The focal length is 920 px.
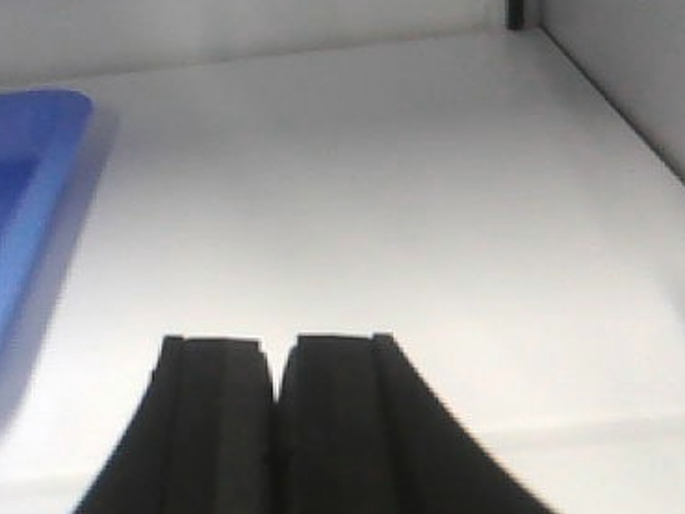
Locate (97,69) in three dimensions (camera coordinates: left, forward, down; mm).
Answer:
(153, 554, -117)

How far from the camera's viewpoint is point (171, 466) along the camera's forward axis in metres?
0.088

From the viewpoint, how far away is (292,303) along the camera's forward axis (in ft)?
1.037

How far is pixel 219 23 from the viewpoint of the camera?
1.799ft

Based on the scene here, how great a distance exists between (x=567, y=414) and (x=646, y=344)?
4.0 cm

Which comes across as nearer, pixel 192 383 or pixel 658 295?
pixel 192 383

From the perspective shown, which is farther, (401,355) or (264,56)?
(264,56)

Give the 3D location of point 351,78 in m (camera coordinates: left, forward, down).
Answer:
(-0.005, 0.478, -0.094)

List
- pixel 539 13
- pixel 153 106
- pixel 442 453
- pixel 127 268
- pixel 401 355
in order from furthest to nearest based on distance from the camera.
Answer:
pixel 539 13
pixel 153 106
pixel 127 268
pixel 401 355
pixel 442 453

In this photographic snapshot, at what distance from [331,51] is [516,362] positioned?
0.914 ft

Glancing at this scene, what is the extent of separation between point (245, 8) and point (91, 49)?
0.099 metres

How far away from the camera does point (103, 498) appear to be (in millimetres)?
83

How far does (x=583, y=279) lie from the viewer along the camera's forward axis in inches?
12.49

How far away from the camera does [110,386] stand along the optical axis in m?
0.285

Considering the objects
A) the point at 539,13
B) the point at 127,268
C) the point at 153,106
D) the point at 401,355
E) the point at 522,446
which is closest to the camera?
the point at 401,355

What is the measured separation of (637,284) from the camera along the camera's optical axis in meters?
0.313

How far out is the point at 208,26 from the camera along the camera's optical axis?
21.59 inches

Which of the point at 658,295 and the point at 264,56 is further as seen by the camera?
the point at 264,56

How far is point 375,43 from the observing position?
0.560 metres

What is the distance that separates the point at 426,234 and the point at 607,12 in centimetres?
17.2

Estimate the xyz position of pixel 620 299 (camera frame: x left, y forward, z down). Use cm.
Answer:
(-8.9, 30.6, 1.3)

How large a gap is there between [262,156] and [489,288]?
0.141 meters

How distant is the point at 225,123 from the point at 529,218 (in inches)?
6.56
